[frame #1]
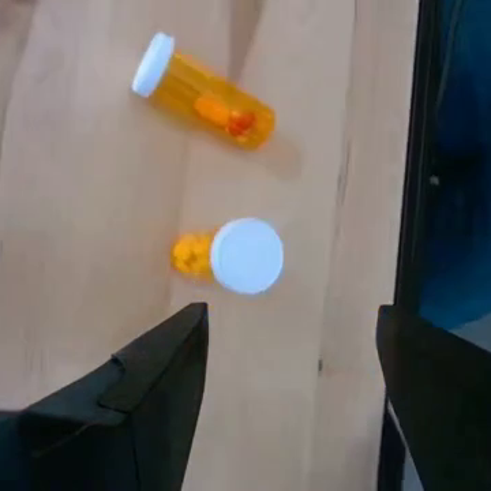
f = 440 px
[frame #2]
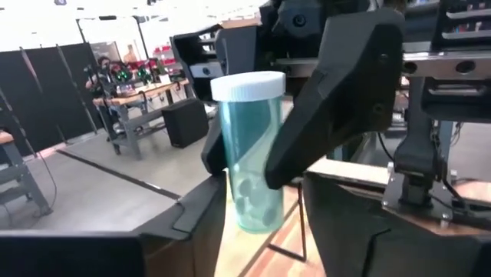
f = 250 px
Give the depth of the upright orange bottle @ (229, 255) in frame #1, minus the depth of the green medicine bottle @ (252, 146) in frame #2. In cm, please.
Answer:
5.7 cm.
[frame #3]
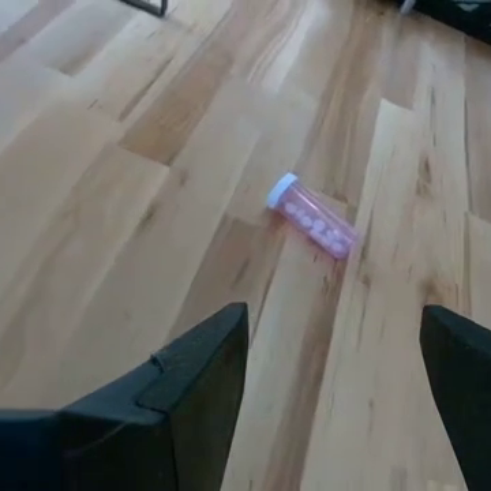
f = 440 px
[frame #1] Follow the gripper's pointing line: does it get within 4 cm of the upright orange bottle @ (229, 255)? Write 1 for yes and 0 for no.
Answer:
1
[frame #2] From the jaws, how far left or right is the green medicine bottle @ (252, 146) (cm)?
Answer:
Left 0.8 cm.
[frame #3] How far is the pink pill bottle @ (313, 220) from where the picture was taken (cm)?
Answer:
29.5 cm.
